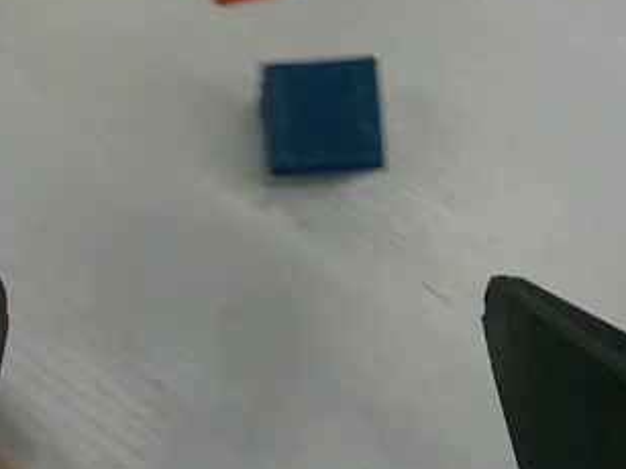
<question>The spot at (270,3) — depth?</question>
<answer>Somewhere near 25.0 centimetres.</answer>
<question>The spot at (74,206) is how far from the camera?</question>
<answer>Looks like 24.6 centimetres.</answer>
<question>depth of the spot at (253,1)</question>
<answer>Approximately 24.9 centimetres.</answer>
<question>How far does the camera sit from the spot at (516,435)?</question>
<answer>Roughly 13.7 centimetres.</answer>
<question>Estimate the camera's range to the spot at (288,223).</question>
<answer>25.4 centimetres.</answer>
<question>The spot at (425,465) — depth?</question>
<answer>26.2 centimetres or so.</answer>
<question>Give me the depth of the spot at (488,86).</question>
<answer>Maybe 25.9 centimetres.</answer>
